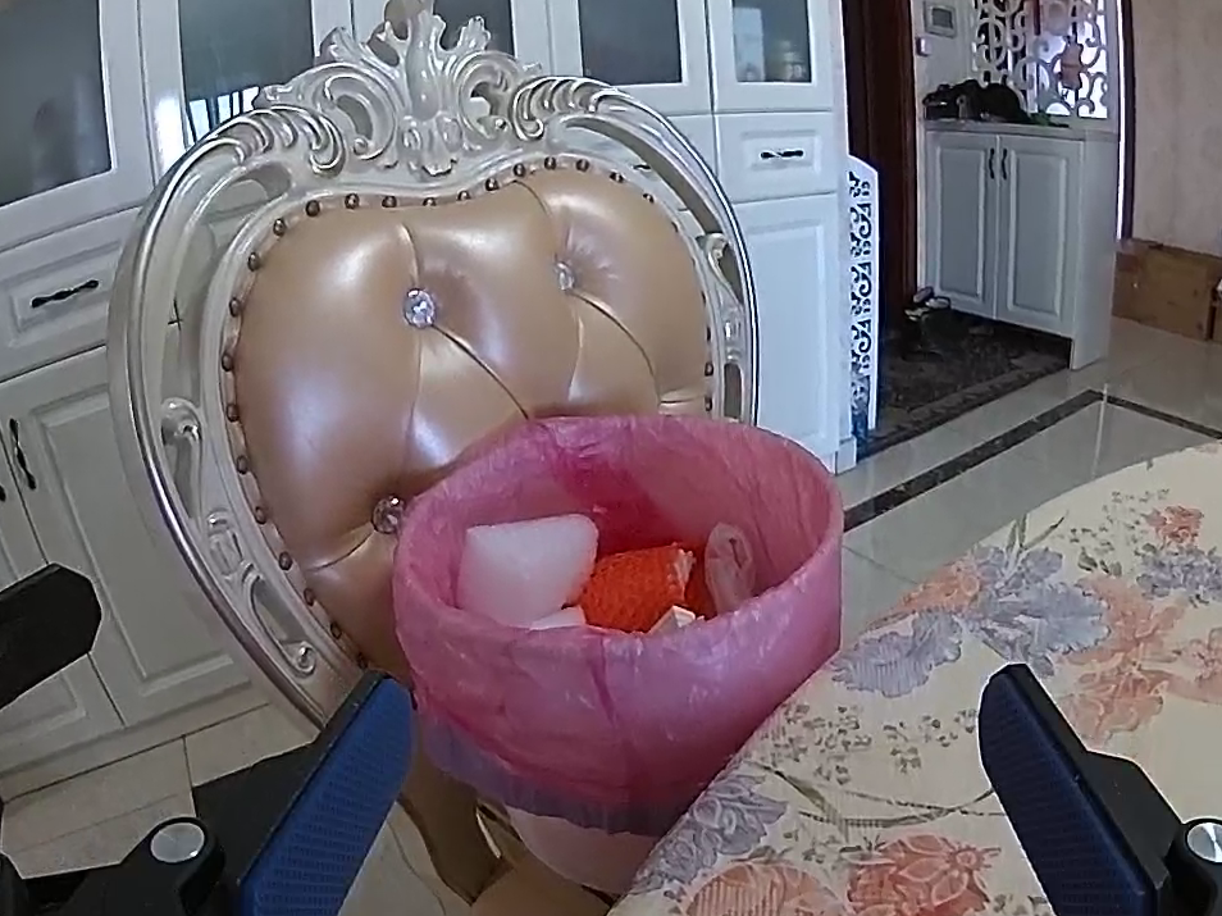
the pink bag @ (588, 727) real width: 21 centimetres
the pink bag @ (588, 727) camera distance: 31 centimetres
